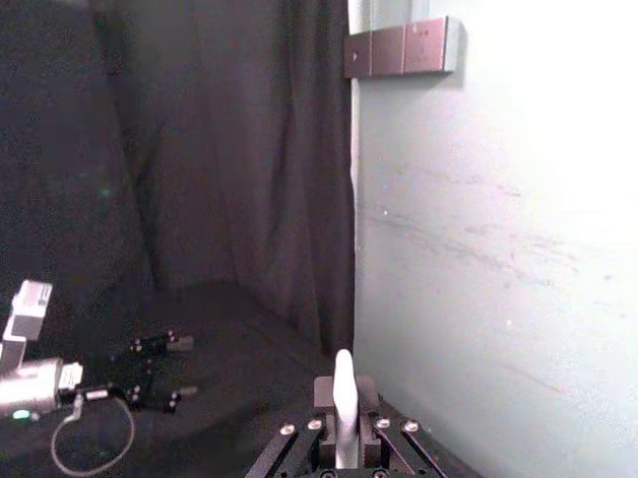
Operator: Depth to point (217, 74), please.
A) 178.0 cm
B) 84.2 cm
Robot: B)
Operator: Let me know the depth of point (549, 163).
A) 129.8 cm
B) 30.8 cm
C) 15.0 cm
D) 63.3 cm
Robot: D)
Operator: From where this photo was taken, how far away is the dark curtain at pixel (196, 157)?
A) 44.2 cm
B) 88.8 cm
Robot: B)
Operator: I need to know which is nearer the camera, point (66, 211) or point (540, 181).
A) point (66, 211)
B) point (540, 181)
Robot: B)
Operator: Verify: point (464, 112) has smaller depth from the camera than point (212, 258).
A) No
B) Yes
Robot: B)
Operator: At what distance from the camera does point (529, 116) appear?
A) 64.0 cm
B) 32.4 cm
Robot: A)
